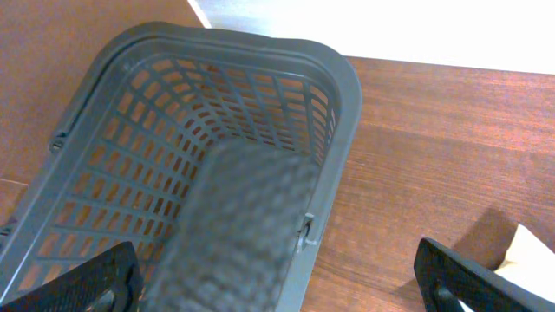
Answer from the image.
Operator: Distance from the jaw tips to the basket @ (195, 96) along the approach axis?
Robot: 0.363 metres
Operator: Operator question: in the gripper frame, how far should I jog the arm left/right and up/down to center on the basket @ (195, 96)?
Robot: left by 0.127 metres; down by 0.037 metres
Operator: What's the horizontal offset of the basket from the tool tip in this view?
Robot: left by 0.127 metres
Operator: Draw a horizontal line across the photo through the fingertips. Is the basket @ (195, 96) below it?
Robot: no
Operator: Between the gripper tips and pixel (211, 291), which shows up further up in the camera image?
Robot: the gripper tips
